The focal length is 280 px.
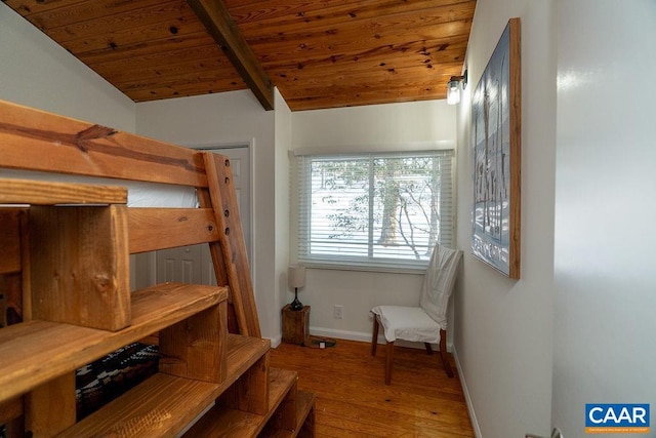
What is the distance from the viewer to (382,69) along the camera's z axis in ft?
7.61

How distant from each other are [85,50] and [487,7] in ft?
10.4

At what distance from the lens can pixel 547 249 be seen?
80cm

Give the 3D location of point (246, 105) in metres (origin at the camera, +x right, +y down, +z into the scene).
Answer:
(-0.79, -1.11, 2.68)

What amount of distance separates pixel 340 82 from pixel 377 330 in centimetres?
228

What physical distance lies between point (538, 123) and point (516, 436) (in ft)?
3.75

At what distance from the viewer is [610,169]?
417mm

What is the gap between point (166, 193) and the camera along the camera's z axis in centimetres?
74

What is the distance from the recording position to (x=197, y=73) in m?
2.55

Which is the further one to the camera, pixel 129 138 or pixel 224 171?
pixel 224 171

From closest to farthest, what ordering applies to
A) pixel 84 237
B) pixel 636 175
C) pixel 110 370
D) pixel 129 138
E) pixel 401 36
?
pixel 636 175
pixel 84 237
pixel 129 138
pixel 110 370
pixel 401 36

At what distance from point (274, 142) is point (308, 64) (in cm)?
73

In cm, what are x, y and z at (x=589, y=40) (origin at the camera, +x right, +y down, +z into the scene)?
(45, -30, 47)

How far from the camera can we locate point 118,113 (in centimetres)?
287

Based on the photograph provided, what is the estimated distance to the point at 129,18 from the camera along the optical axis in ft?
6.89

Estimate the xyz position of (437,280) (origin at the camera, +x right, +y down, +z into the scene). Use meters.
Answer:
(0.92, 0.52, 2.31)

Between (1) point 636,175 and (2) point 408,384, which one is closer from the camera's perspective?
(1) point 636,175

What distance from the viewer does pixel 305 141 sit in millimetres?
2877

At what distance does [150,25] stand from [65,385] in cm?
257

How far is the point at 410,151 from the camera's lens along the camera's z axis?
8.47 ft

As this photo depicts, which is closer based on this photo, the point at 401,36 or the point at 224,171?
the point at 224,171

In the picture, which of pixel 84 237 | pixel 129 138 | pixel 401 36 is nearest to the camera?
pixel 84 237

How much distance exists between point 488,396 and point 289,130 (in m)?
2.66
